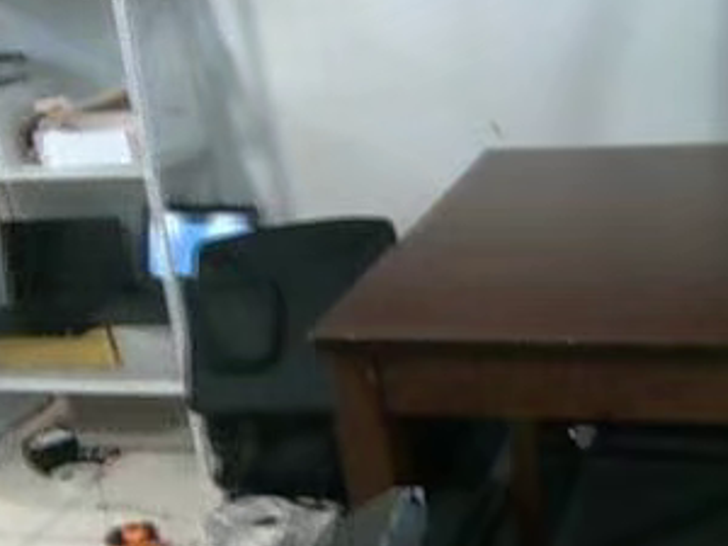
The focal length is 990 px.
Q: Depth reading at the point at (40, 173)?
A: 1.730 metres
Q: How far away does the point at (651, 217) sit from the point where this was shot?
A: 0.929 metres
Q: Work out how far the point at (406, 520) is from the camera's viewpoint.
A: 0.097 metres
Q: How far away from the viewer does the point at (331, 319) sit?
A: 0.779 metres
Q: I need to know which is nearer the camera, the point at (377, 462) or the point at (156, 144).
A: the point at (377, 462)
Q: I want to know how far the point at (651, 217) is from the point at (406, 520).
A: 0.879 metres
